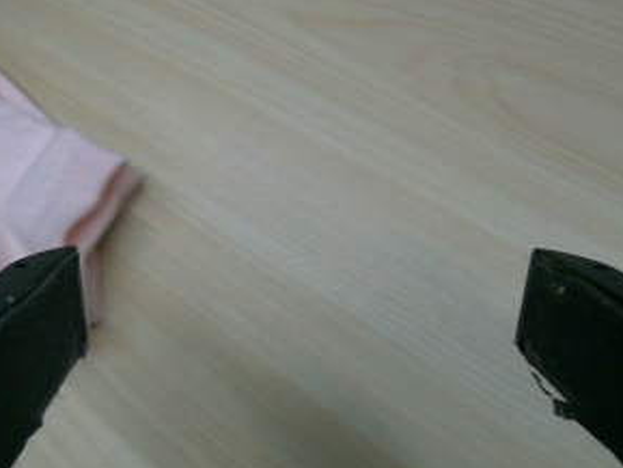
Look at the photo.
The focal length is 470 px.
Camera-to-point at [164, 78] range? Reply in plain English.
The depth is 20.0 centimetres.

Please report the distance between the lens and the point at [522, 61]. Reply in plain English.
Approximately 20.6 centimetres.

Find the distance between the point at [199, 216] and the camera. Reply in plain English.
Looks like 16.9 centimetres.

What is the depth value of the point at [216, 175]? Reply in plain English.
The camera is 17.7 centimetres from the point at [216, 175].

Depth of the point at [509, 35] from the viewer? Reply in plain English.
Looks like 21.3 centimetres.

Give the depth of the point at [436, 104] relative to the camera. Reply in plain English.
Maybe 19.5 centimetres.

